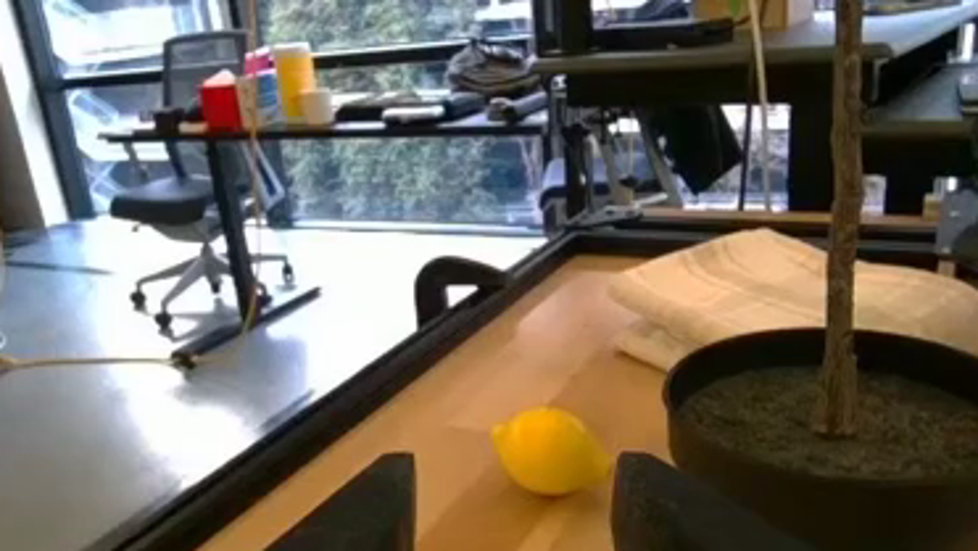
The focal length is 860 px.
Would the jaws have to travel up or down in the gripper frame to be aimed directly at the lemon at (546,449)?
It's down in the gripper's frame.
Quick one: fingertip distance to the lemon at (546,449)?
Around 0.316 m, I'd say.
